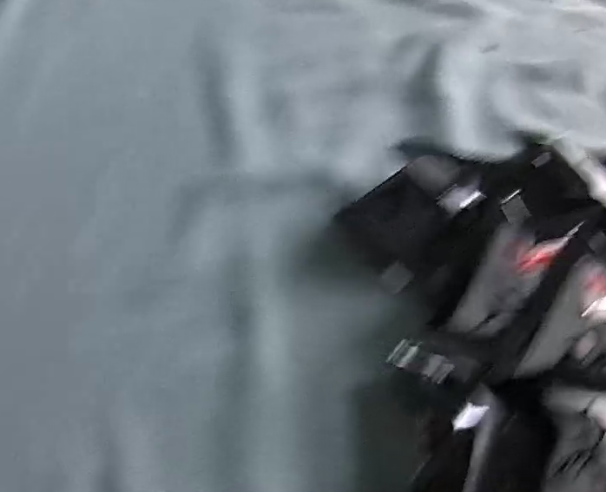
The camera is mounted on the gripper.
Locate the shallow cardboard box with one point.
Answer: The camera can't see the shallow cardboard box from here.
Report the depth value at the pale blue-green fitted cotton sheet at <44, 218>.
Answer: Roughly 21.7 centimetres.
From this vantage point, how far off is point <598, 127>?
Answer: Point <598, 127> sits about 25.4 centimetres away.
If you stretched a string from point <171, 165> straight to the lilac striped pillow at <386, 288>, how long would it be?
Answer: I don't see any lilac striped pillow in this image.
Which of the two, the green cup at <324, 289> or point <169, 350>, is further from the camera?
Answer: I can't see the green cup here.
